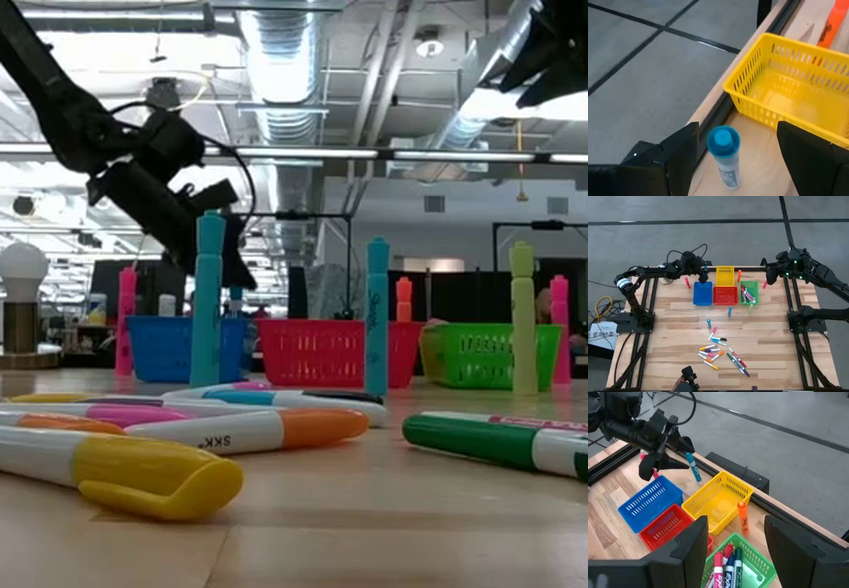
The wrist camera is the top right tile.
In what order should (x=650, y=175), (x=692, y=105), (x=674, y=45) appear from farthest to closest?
(x=674, y=45), (x=692, y=105), (x=650, y=175)

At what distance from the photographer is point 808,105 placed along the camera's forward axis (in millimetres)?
227

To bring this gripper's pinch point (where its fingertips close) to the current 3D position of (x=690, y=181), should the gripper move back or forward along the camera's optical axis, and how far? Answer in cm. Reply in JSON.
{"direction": "back", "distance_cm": 2.0}

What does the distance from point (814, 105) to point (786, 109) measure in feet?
0.12

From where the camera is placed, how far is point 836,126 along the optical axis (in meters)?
0.21

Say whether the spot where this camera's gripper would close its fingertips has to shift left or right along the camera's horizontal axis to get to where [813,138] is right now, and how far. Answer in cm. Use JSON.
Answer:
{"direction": "right", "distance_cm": 3.0}

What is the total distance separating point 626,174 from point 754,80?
230mm

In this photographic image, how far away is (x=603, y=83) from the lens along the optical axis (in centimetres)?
152.9

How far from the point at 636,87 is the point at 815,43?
1.43 meters

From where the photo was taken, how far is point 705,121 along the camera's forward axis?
214 millimetres

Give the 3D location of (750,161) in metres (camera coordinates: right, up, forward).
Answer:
(0.036, -0.072, 0.198)

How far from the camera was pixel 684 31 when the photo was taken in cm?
182.8

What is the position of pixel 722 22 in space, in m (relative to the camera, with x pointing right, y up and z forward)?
(0.038, 0.790, 1.851)

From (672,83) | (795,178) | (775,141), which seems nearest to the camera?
(795,178)

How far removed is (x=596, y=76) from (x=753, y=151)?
5.933 feet

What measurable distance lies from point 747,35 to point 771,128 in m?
1.62

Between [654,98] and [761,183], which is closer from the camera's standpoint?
[761,183]

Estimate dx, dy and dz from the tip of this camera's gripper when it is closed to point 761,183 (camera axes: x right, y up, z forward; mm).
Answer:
(33, -71, 75)

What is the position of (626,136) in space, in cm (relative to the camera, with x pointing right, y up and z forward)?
(-62.6, -26.2, 121.3)

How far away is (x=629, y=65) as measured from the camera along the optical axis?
1631mm

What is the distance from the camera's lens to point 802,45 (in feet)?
0.72

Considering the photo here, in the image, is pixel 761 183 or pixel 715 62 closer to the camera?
pixel 761 183

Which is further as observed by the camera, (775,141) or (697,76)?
(697,76)

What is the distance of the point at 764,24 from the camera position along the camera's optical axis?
34.2 cm

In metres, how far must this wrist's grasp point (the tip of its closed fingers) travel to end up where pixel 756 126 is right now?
0.12

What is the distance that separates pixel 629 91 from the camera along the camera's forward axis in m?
1.44

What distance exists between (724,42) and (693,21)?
519mm
